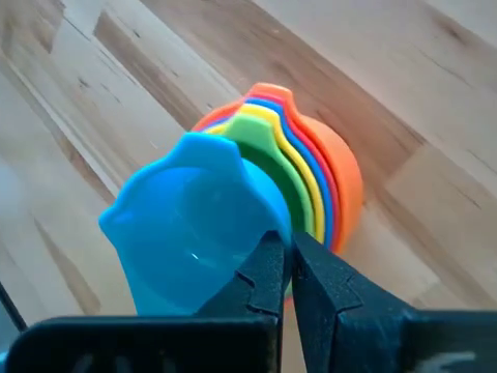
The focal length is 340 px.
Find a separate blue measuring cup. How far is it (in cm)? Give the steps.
Location: (193, 212)
Endpoints: (123, 267), (263, 173)
Apparent size = √((263 - 123)² + (267 - 173)²) = 169 px
Physical size ≈ 5.9 cm
Depth = focal length · physical size / apparent size = 340 · 5.9 / 169 = 11.9 cm
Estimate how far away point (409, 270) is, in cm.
16.7
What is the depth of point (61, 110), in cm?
28.6
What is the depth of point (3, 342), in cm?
40.6
